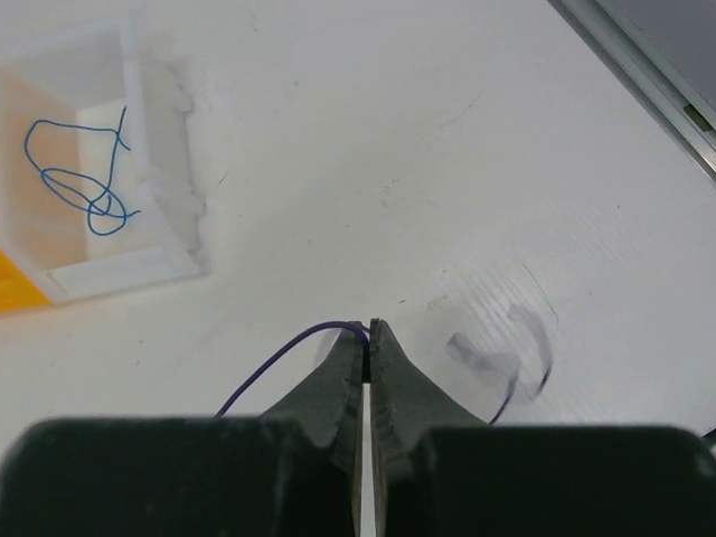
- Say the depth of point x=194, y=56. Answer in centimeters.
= 41.9
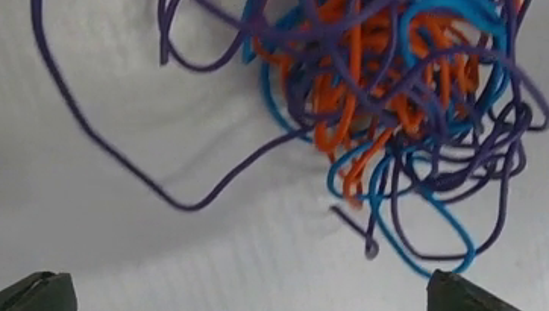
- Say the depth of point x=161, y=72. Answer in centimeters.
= 17.1
